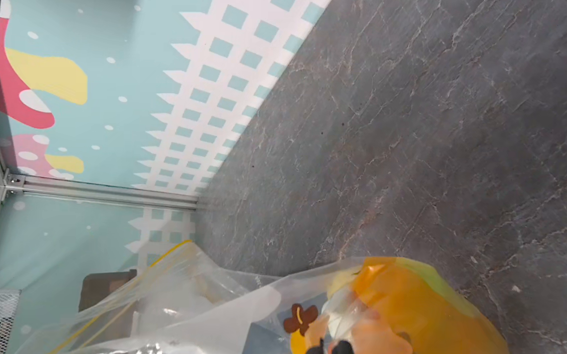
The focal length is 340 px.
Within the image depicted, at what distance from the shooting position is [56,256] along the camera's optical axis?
32.76 inches

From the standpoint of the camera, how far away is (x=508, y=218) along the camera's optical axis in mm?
193

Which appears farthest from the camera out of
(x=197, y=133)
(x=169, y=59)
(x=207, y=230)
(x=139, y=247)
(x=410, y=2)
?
(x=139, y=247)

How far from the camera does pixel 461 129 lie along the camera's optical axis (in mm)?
233

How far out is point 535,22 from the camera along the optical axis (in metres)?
0.195

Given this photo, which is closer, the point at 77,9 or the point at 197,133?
the point at 77,9

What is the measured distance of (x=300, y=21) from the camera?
0.522 m

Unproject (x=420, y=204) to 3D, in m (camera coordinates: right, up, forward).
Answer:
(0.110, -0.020, 0.256)

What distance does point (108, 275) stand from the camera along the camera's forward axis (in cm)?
69.2

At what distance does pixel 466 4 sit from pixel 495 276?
18.8cm

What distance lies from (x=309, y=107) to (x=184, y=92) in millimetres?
296

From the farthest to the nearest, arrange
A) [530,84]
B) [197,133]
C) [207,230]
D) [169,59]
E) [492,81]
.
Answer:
1. [207,230]
2. [197,133]
3. [169,59]
4. [492,81]
5. [530,84]

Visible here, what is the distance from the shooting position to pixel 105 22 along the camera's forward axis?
1.722 ft

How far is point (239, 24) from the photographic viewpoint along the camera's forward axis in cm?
52.8

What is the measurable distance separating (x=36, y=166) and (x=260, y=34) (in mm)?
629

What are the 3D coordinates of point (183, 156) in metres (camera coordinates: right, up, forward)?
(-0.229, 0.045, 0.828)

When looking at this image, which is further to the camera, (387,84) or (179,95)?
(179,95)

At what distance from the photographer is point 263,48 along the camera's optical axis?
566mm

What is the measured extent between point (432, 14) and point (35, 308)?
0.903 m

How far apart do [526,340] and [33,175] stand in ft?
3.275

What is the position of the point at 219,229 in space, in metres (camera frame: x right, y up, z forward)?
(-0.130, -0.102, 0.730)

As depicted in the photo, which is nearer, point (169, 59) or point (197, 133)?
point (169, 59)

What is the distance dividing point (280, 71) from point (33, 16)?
354 millimetres
